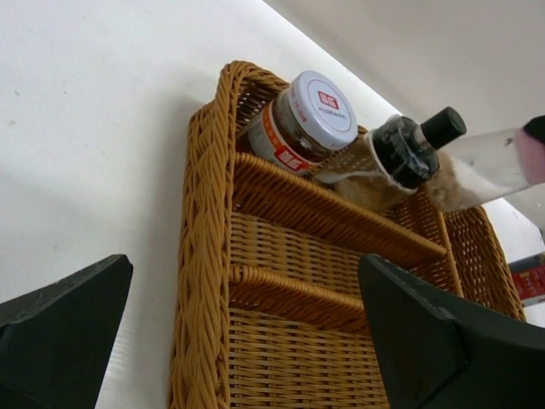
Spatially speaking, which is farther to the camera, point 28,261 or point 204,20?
point 204,20

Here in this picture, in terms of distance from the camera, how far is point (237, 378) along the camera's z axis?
248 millimetres

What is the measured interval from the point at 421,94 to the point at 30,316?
2.212 ft

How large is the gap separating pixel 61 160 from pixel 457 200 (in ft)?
1.033

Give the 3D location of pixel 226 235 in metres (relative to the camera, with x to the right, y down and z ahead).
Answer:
(-0.027, 0.018, 0.231)

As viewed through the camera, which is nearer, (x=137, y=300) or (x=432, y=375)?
(x=432, y=375)

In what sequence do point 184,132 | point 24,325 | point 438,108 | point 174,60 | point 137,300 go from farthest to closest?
point 438,108 > point 174,60 > point 184,132 > point 137,300 > point 24,325

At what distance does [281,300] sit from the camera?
0.848ft

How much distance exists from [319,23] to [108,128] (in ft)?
1.314

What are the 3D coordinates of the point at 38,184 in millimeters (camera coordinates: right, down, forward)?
(-144, -12, 233)

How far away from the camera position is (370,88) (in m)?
0.616

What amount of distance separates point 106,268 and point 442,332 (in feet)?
0.336

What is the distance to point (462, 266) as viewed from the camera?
1.638ft

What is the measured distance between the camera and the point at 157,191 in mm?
285

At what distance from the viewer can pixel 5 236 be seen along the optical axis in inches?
8.25

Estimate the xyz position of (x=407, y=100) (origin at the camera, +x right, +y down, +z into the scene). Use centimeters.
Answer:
(22.3, -17.2, 66.4)

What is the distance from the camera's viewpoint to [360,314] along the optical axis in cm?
28.9

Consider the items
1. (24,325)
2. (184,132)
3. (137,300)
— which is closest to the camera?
(24,325)

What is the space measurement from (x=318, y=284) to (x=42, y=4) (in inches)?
12.31

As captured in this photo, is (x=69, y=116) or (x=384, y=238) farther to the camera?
(x=384, y=238)

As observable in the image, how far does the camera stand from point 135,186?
0.276 metres

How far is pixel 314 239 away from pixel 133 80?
205 mm

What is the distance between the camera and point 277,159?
0.292 m
